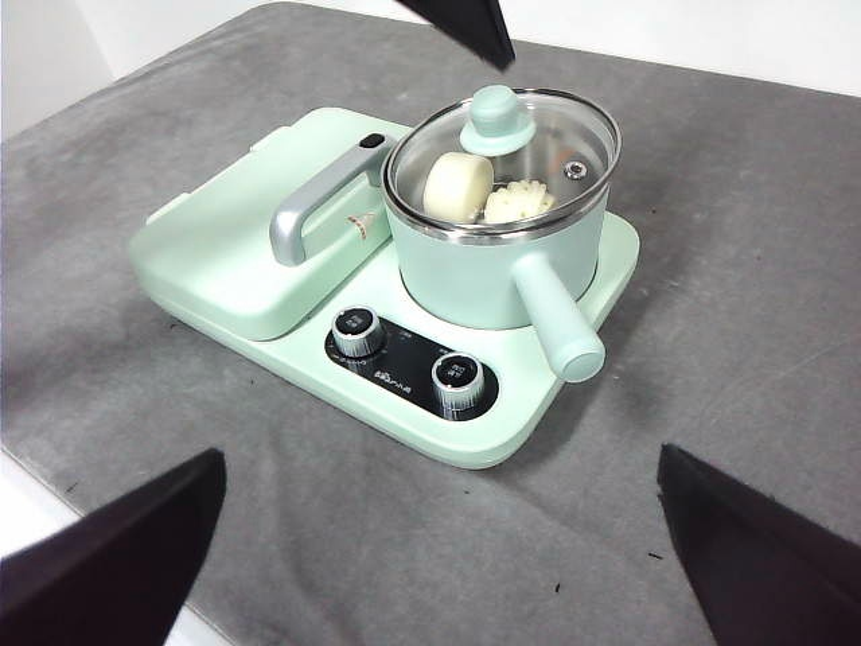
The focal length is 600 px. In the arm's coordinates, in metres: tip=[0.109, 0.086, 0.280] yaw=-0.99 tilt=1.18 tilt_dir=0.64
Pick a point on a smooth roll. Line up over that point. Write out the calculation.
Smooth roll: pixel (456, 186)
Going straight down, the gripper lands: below the image
Error right in the image: about -0.009 m
Error up in the image: about 0.314 m
Image right, in the arm's axes = (cos(yaw), sin(yaw)) = (cos(-0.99), sin(-0.99)) = (0.549, -0.836)
Image up, in the arm's axes = (-sin(yaw), cos(yaw)) = (0.836, 0.549)
Move = error right * image right + error up * image up = -0.009 * (0.549, -0.836) + 0.314 * (0.836, 0.549) = (0.258, 0.180) m
Target = tip + move = (0.109, 0.086) + (0.258, 0.180) = (0.367, 0.266) m
Distance to move = sqrt(0.258^2 + 0.180^2) = 0.315 m
Lined up before the move (within 0.02 m)? 0.315 >= 0.02, so no
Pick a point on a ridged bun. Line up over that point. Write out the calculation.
Ridged bun: pixel (518, 202)
Going straight down, the gripper lands: below the image
Error right in the image: about 0.033 m
Error up in the image: about 0.291 m
Image right, in the arm's axes = (cos(yaw), sin(yaw)) = (cos(-0.99), sin(-0.99)) = (0.549, -0.836)
Image up, in the arm's axes = (-sin(yaw), cos(yaw)) = (0.836, 0.549)
Move = error right * image right + error up * image up = 0.033 * (0.549, -0.836) + 0.291 * (0.836, 0.549) = (0.261, 0.132) m
Target = tip + move = (0.109, 0.086) + (0.261, 0.132) = (0.370, 0.218) m
Distance to move = sqrt(0.261^2 + 0.132^2) = 0.292 m
Lined up before the move (within 0.02 m)? 0.292 >= 0.02, so no
